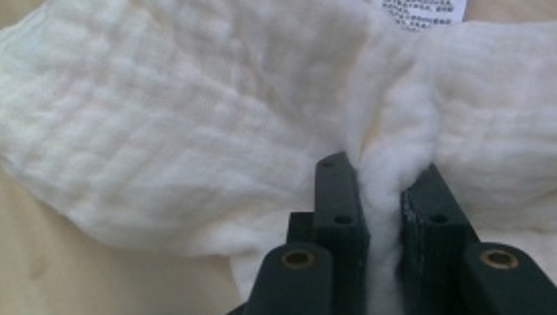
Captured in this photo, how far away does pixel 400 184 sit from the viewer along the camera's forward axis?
86mm

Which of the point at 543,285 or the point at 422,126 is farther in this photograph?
the point at 422,126

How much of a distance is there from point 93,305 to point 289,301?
82 mm

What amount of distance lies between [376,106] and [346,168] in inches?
0.68

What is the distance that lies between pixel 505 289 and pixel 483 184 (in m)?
0.032

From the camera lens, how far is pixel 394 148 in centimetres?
9.1

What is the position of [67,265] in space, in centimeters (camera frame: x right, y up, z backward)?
(-5.8, -3.0, -13.0)

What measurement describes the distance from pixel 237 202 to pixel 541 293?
0.198 ft

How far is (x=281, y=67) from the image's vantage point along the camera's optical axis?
0.334ft

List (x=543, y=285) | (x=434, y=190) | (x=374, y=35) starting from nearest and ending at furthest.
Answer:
1. (x=543, y=285)
2. (x=434, y=190)
3. (x=374, y=35)

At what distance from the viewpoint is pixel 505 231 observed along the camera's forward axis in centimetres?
8.7

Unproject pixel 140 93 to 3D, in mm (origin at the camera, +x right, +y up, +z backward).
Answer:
(-29, 14, -98)

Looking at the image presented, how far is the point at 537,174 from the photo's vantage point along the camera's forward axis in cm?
8.3

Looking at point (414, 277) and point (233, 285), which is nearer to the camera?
point (414, 277)

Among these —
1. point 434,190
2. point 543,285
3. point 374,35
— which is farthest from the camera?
point 374,35

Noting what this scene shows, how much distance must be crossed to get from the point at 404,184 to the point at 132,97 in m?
0.060

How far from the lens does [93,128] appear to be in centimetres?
9.8

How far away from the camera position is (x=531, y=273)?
0.061m

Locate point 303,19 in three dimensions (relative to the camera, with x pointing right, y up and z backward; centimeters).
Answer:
(0.6, 3.1, -9.8)

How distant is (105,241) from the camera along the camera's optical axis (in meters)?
0.116

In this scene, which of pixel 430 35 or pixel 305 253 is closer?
pixel 305 253

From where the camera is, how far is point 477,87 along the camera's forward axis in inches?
3.63

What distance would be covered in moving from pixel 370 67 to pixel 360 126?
0.047 feet
